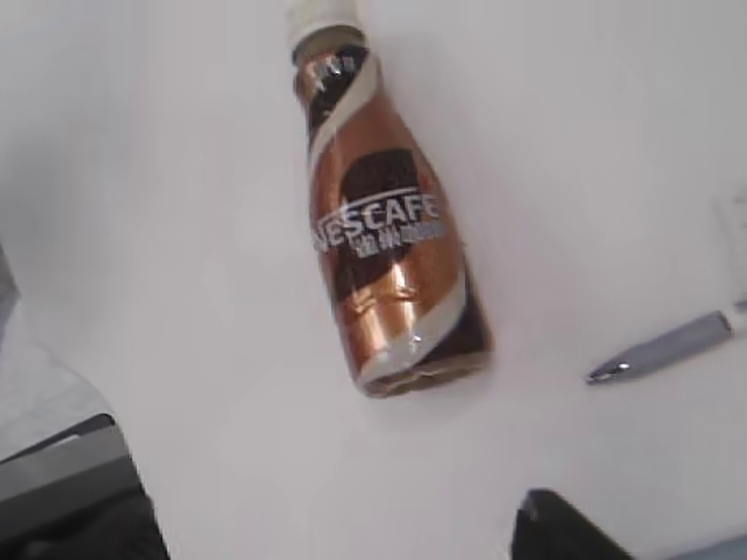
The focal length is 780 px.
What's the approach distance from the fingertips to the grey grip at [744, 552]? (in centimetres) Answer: ~13.3 centimetres
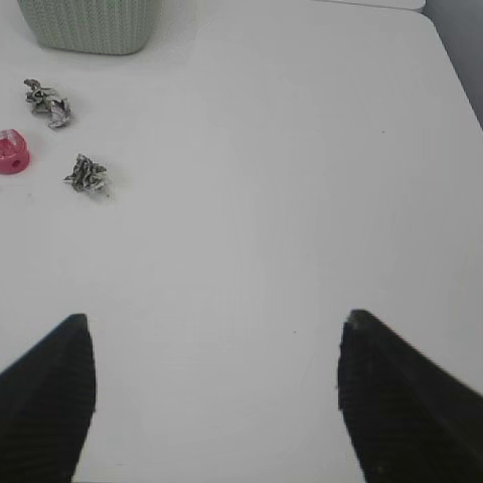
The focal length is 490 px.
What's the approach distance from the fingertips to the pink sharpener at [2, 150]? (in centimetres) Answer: ~32.3 centimetres
